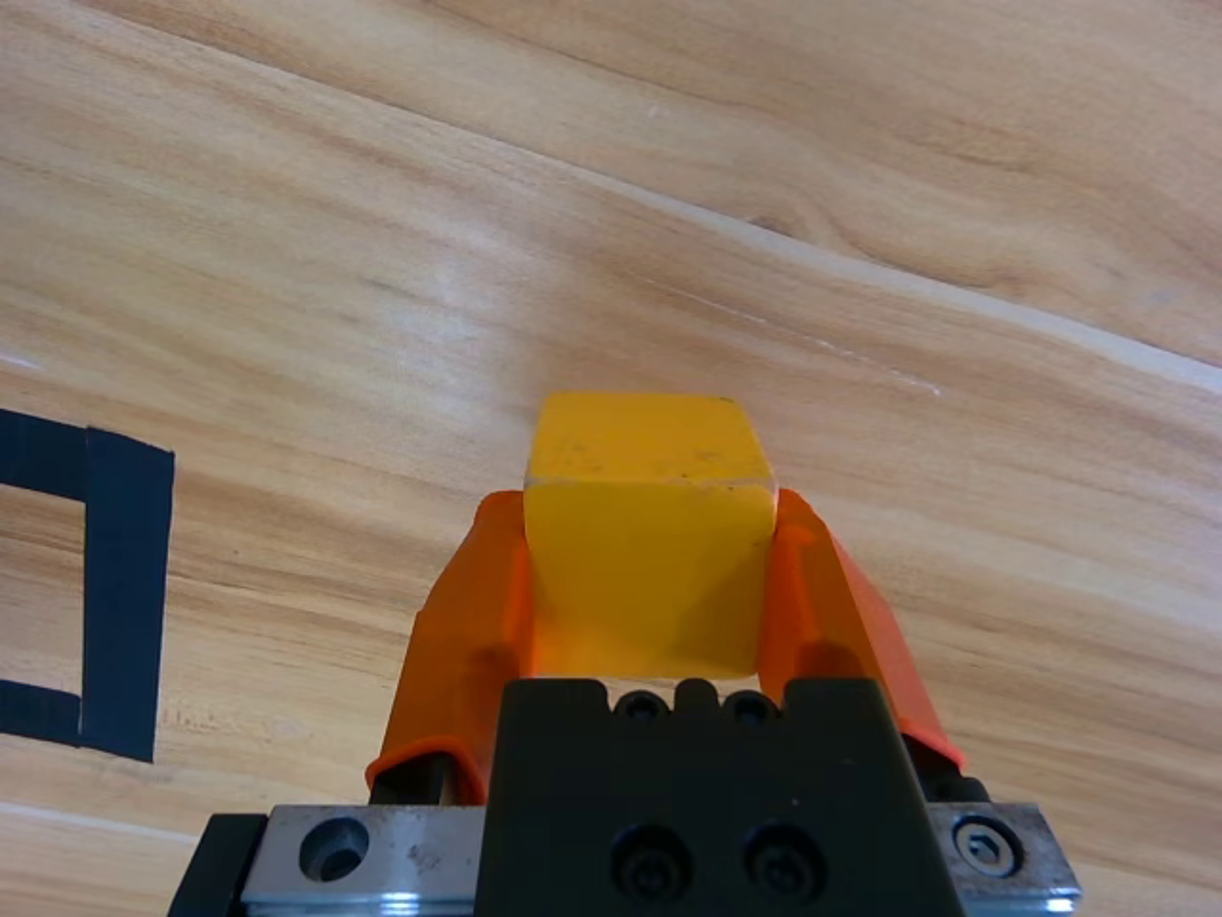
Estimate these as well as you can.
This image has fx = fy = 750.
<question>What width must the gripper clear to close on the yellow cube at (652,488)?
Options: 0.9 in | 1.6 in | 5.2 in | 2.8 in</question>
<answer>1.6 in</answer>
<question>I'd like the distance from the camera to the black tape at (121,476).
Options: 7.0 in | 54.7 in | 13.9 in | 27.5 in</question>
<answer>7.0 in</answer>
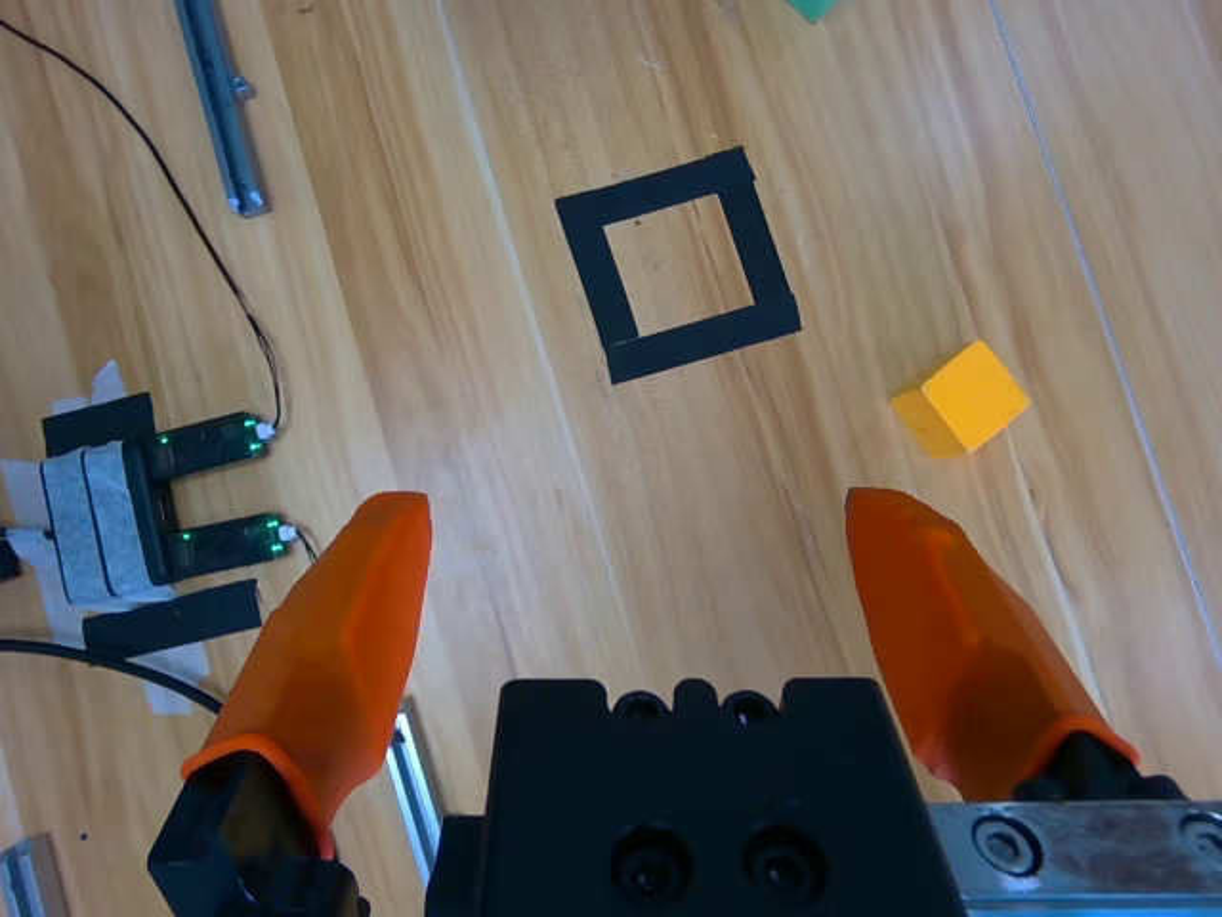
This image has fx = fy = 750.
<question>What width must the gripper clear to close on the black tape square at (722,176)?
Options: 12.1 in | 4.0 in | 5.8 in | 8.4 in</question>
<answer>4.0 in</answer>
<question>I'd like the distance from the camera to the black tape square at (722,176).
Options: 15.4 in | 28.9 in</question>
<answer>15.4 in</answer>
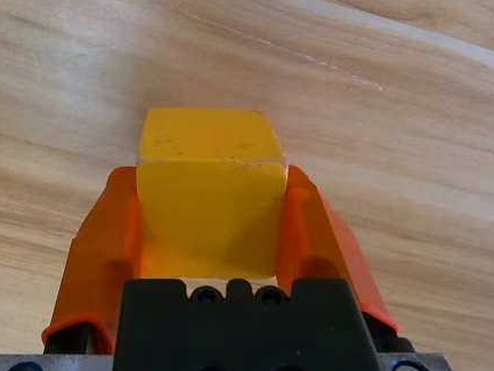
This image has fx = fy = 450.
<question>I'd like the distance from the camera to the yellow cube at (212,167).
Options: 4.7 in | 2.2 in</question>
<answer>4.7 in</answer>
